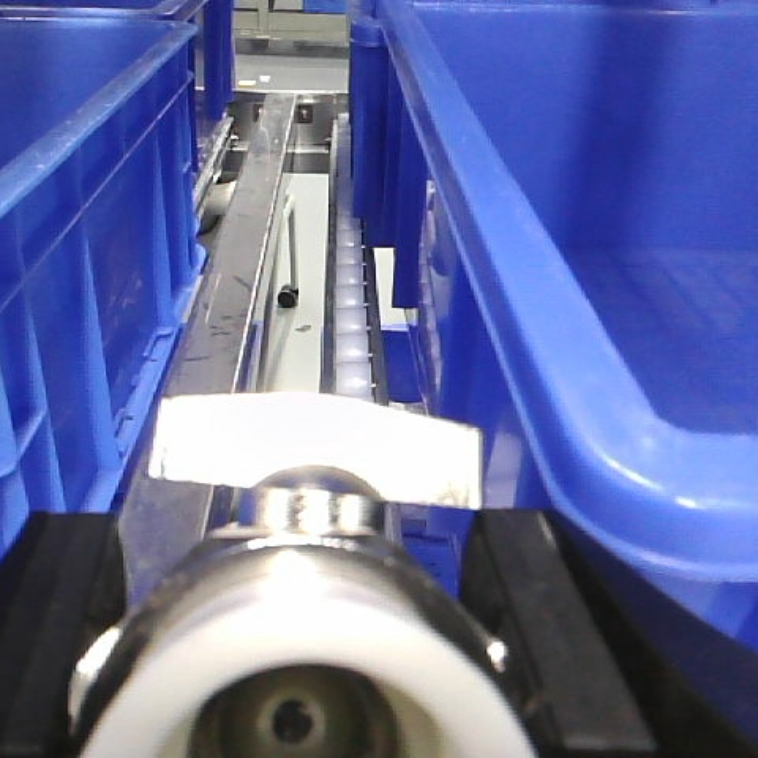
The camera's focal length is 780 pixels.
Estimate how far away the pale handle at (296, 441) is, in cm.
11.4
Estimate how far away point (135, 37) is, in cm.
52.6
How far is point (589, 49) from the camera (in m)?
0.495
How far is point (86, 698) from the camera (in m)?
0.079
